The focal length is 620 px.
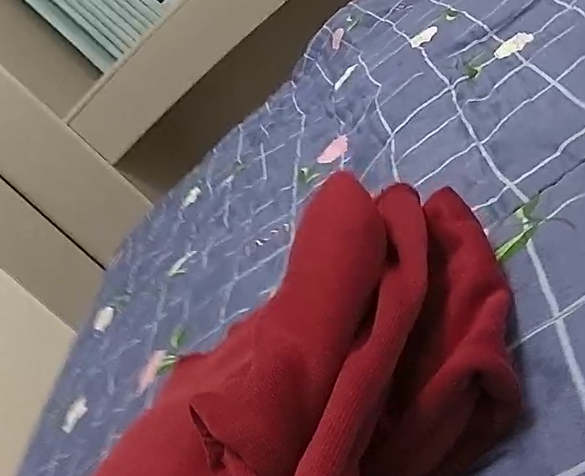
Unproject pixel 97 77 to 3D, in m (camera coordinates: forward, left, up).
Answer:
(2.142, 0.693, 0.602)

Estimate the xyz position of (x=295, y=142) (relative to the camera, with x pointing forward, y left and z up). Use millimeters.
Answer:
(848, -4, 132)

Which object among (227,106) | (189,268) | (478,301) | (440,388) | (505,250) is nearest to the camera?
(440,388)

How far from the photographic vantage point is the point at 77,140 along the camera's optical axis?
1.778 metres

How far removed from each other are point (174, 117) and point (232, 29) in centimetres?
36.4

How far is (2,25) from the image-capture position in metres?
1.836

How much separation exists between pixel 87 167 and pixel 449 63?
1.461m

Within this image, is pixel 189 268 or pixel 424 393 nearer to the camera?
pixel 424 393

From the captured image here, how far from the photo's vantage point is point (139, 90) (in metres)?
1.719

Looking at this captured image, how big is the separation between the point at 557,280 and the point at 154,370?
42.1 cm

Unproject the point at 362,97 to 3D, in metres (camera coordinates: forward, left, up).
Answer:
(0.738, -0.083, 0.170)

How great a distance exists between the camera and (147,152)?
190.9 cm

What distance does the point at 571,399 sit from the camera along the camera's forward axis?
19.4 centimetres

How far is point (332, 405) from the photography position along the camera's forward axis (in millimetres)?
154

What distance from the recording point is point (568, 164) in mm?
309

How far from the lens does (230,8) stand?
162.1 centimetres

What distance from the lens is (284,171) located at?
2.520ft

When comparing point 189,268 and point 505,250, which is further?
point 189,268

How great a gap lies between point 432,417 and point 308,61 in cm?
106.7

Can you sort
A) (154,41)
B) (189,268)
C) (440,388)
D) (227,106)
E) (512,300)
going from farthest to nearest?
(227,106) → (154,41) → (189,268) → (512,300) → (440,388)

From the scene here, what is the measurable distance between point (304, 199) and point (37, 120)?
1.395 meters

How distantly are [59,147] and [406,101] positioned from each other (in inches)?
57.49

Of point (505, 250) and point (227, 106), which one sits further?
point (227, 106)
